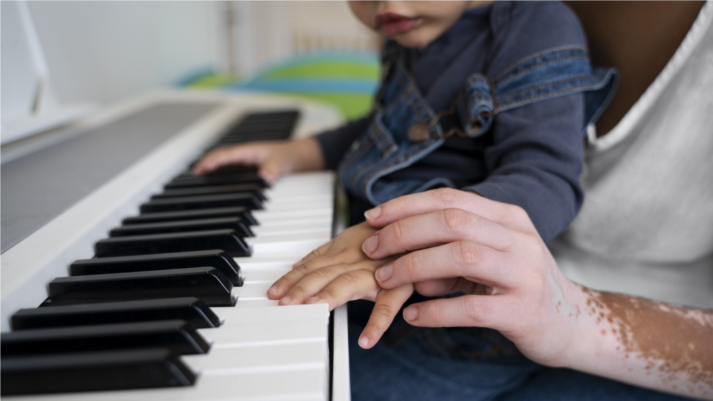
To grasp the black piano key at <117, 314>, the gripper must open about 8 mm.
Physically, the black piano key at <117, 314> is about 83 mm in length.
